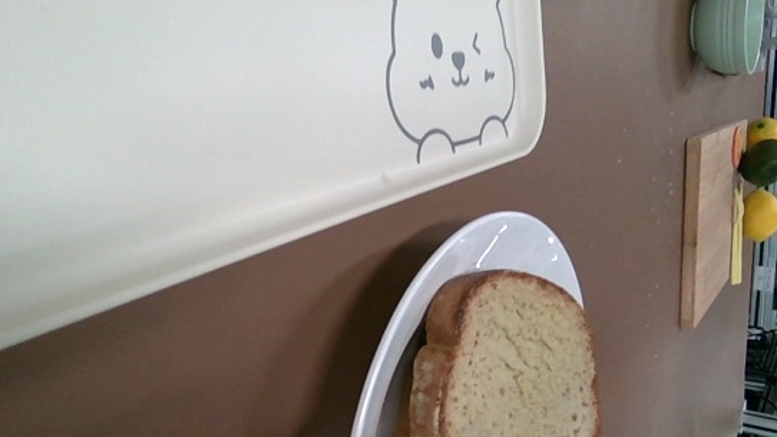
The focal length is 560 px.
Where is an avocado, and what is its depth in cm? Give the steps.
Location: (766, 161)
Endpoints: (754, 144), (775, 179)
Size in the image = √((775 - 754)² + (179 - 144)²) = 41 px
True size ≈ 6.2 cm
Distance = focal length × true size / size in the image = 560 × 6.2 / 41 = 84.7 cm
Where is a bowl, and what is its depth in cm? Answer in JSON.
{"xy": [727, 15], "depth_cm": 58.3}
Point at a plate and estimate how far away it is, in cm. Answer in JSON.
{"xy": [501, 239], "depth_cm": 26.5}
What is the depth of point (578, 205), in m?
0.408
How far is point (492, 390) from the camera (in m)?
0.230
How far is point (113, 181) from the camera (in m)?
0.149
